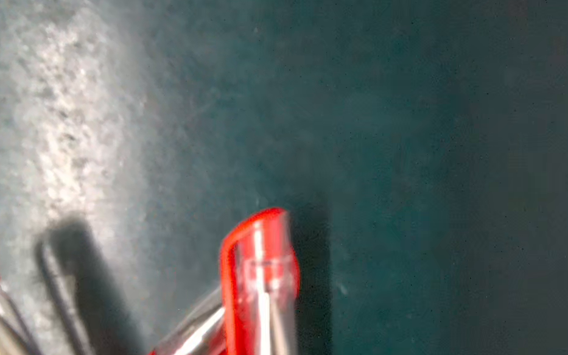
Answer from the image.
**Question:** The surface at column 372, row 139 from the surface at column 538, row 181, distance, in inches? Just the number.
**Answer:** 1.6

**Question:** Okay, the surface at column 538, row 181 versus the surface at column 265, row 271: which one's closer to the camera?
**Answer:** surface at column 265, row 271

**Question:** The surface at column 122, row 224 to the surface at column 265, row 271, how far, in inches? Just the number.
**Answer:** 1.5

